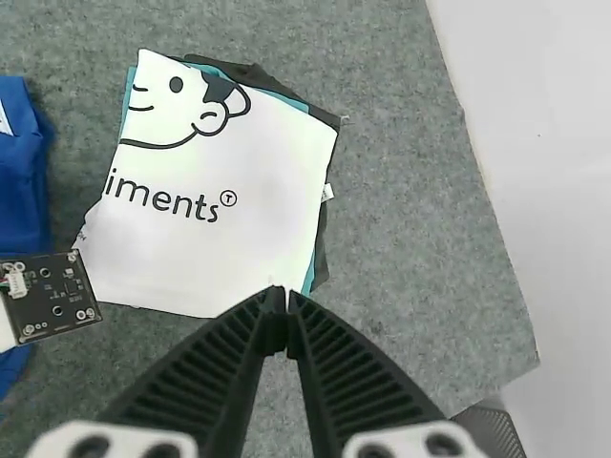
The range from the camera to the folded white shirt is 30 centimeters.
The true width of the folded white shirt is 14 centimeters.
